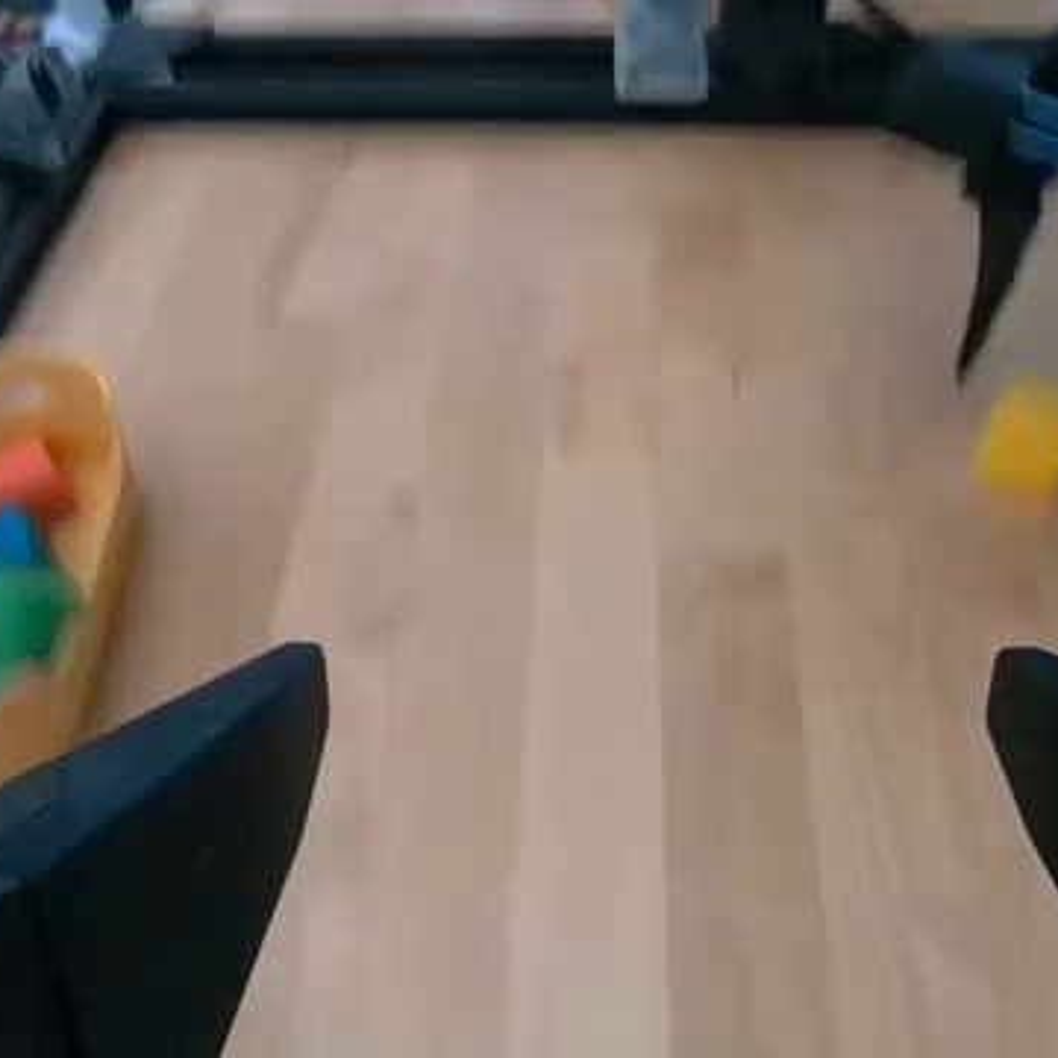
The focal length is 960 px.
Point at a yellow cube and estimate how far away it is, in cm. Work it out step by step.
Position in the image: (1027, 454)
Opposite edges: (1013, 495), (1052, 387)
Size in pixels = √((1052 − 1013)² + (495 − 387)²) = 115 px
True size ≈ 4.4 cm
Depth = focal length × true size ÷ size in pixels = 960 × 4.4 ÷ 115 = 36.7 cm
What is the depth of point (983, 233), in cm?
33.0
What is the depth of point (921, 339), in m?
0.43
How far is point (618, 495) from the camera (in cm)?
37.9
